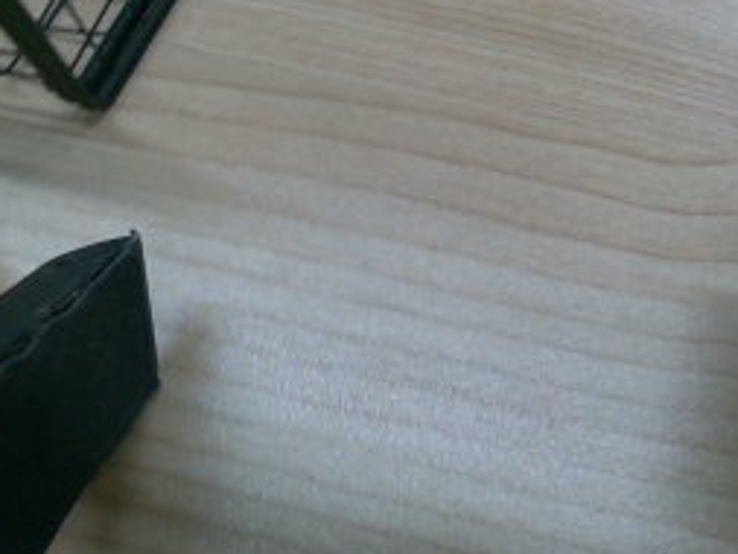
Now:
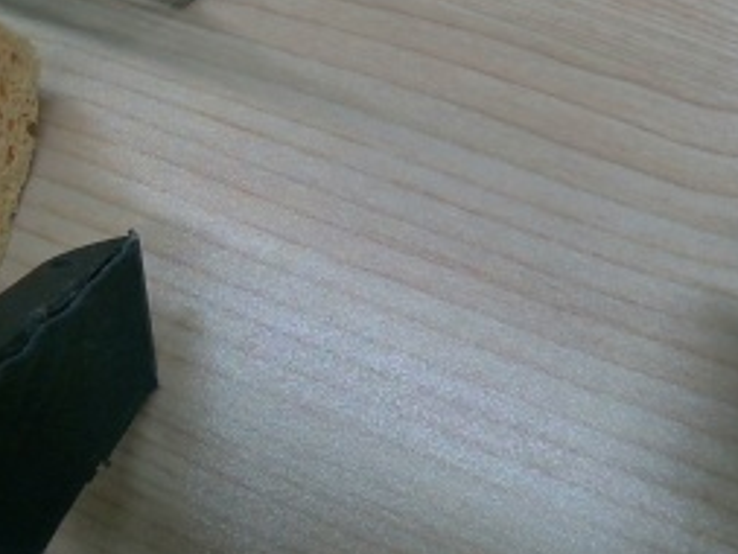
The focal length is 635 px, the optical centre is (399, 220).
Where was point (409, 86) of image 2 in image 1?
[355, 183]
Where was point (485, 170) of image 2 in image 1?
[450, 270]
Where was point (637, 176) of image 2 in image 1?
[610, 252]
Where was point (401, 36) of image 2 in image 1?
[338, 126]
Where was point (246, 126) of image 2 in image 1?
[182, 256]
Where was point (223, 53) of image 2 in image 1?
[145, 173]
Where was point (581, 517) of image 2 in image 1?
out of view
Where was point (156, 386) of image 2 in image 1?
on the gripper
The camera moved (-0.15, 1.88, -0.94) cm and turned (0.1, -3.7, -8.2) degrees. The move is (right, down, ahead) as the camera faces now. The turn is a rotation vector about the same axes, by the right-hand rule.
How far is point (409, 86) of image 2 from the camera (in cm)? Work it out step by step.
In image 1: (355, 183)
Lens distortion: small
Without the rotation = (355, 183) rotated by (-0.1, 3.7, 8.2) degrees = (402, 181)
Shift in y = 181 - 86 = 95 px
Pixels from centre = 181 - 220 = -39 px
Depth = (focal length * move down - pixels from centre * move ahead) / shift = (635 * 1.88 - (-39) * (-0.94)) / 95 = (1193.8 - 36.66) / 95 = 1157.14 / 95 = 12.2 cm
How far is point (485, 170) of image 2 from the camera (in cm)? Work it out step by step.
In image 1: (450, 270)
Lens distortion: small
Without the rotation = (450, 270) rotated by (-0.1, 3.7, 8.2) degrees = (484, 281)
Shift in y = 281 - 170 = 111 px
Pixels from centre = 281 - 220 = 61 px
Depth = (focal length * move down - pixels from centre * move ahead) / shift = (635 * 1.88 - 61 * (-0.94)) / 111 = (1193.8 - (-57.34)) / 111 = 1251.14 / 111 = 11.3 cm
